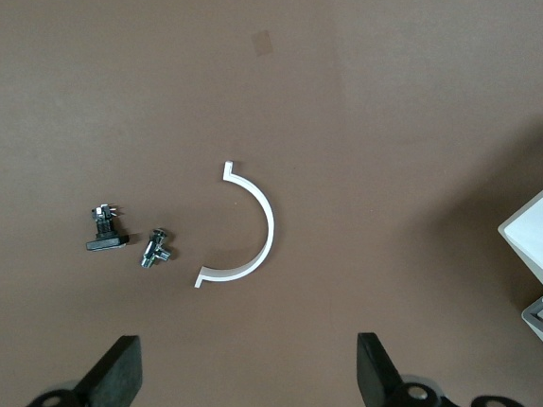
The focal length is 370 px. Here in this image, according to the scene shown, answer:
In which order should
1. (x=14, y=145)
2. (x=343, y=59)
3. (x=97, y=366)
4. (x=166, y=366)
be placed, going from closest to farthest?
(x=97, y=366) → (x=343, y=59) → (x=14, y=145) → (x=166, y=366)

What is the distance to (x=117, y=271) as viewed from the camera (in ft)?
1.833

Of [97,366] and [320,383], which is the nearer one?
[97,366]

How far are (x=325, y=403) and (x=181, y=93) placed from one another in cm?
53.5

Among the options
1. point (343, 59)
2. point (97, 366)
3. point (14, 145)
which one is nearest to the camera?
point (97, 366)

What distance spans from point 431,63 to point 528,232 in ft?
0.811

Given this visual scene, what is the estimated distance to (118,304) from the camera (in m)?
0.570

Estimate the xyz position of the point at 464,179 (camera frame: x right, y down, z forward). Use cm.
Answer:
(27.7, -3.4, 52.0)

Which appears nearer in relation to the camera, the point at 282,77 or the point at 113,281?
the point at 282,77

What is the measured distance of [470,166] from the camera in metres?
0.516

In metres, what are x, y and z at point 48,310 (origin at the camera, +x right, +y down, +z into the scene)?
(-0.350, 0.169, 0.575)

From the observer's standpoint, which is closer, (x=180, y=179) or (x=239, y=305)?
(x=180, y=179)

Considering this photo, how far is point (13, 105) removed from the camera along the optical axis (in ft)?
1.677

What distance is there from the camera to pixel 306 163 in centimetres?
52.0

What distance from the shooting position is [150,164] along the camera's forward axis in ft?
1.721

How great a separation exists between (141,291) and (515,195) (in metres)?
0.573

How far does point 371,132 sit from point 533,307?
1.200ft

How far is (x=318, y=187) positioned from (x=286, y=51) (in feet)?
0.626

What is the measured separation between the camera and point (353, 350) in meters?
0.579

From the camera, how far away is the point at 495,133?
0.506 m

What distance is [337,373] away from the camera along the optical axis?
58.7 centimetres

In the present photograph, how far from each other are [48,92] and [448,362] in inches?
28.51

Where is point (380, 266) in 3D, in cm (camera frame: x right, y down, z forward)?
(16.4, 9.5, 54.9)
